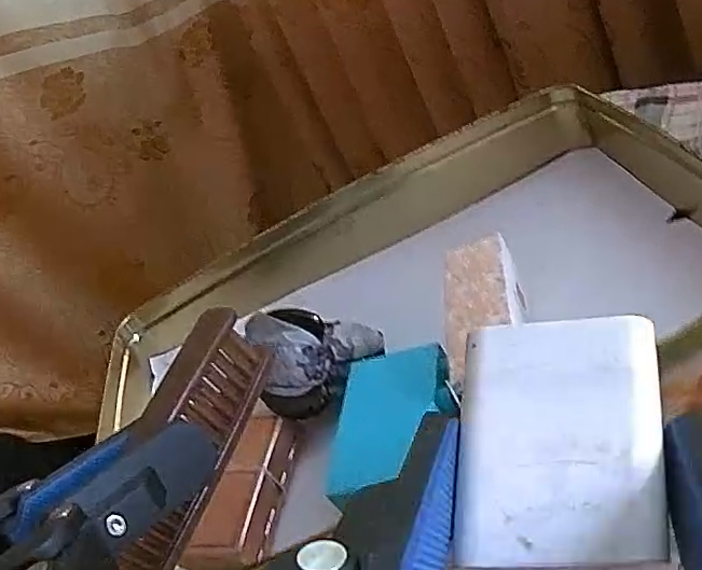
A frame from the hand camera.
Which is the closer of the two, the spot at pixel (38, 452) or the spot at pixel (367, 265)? The spot at pixel (367, 265).
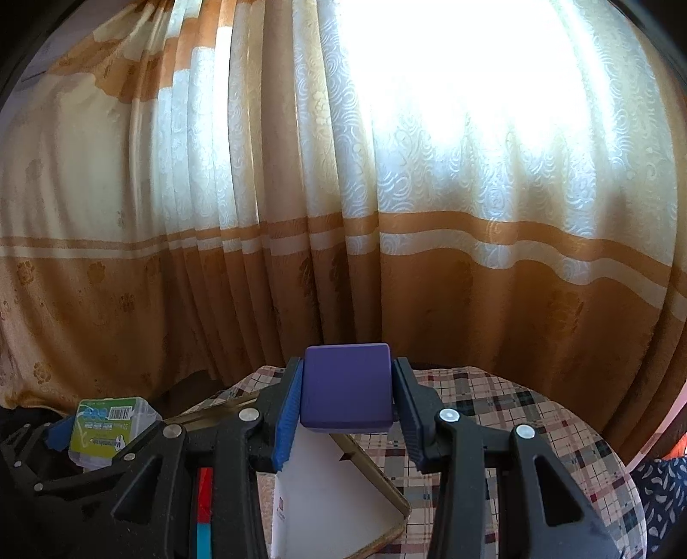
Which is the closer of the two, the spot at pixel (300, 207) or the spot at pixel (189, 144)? The spot at pixel (300, 207).
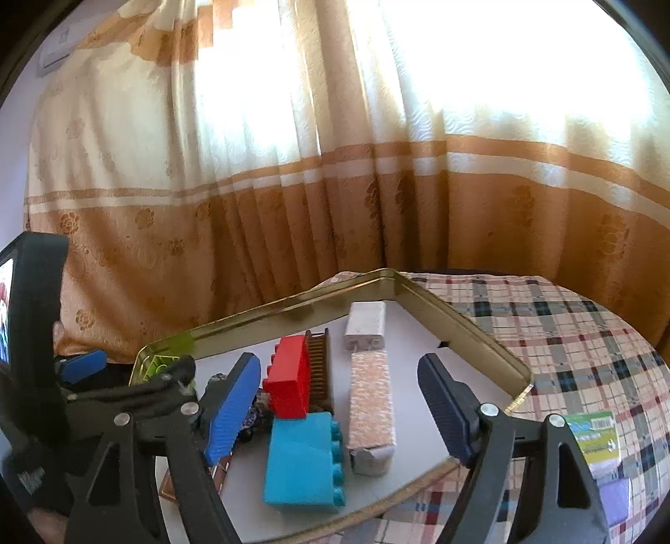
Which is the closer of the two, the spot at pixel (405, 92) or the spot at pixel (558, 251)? The spot at pixel (558, 251).
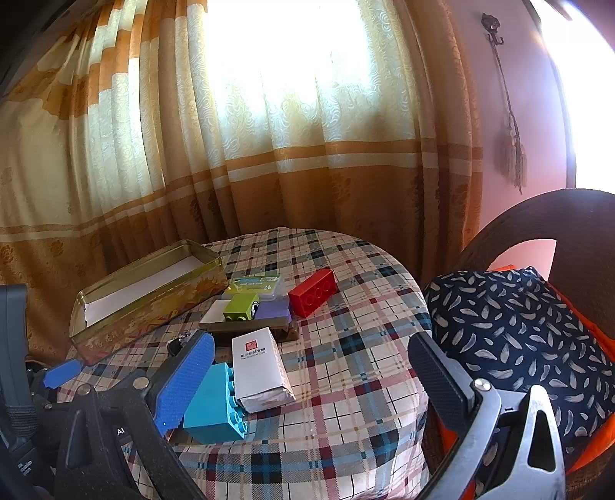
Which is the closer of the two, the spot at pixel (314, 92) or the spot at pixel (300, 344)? The spot at pixel (300, 344).
